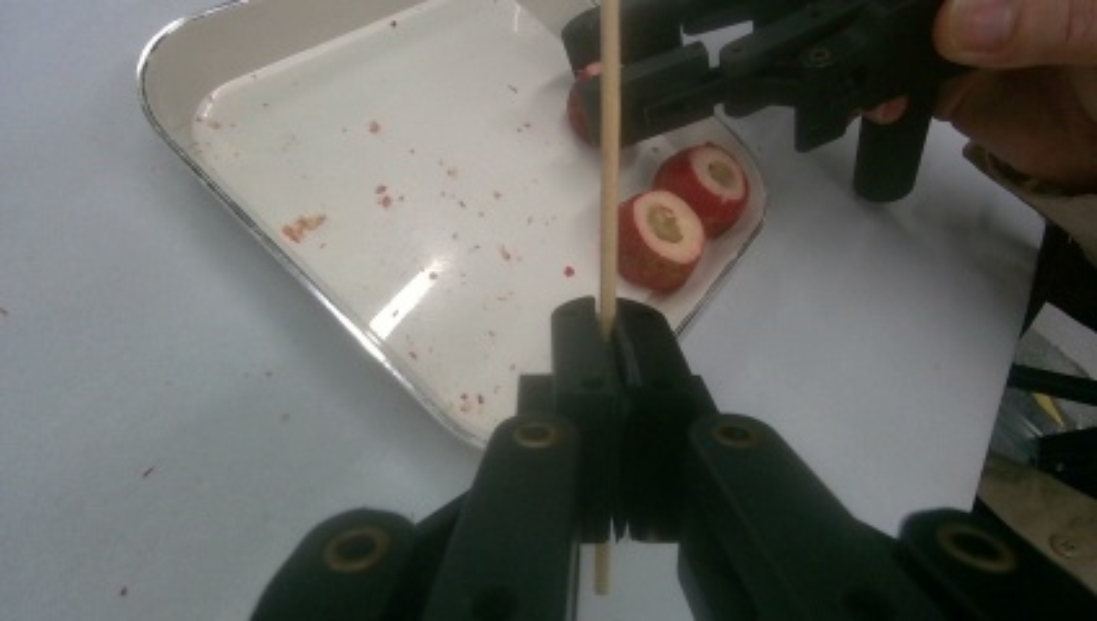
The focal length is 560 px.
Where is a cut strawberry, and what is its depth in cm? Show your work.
Pixel: (661, 231)
Edges: (662, 192), (662, 291)
Size in pixels = 291 − 192 = 99 px
Actual size ≈ 3.1 cm
Depth = focal length × actual size / size in pixels = 560 × 3.1 / 99 = 17.5 cm
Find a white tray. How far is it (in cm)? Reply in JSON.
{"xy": [363, 120], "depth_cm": 17.0}
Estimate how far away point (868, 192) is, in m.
0.235
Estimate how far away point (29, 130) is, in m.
0.138
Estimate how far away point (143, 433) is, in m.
0.120
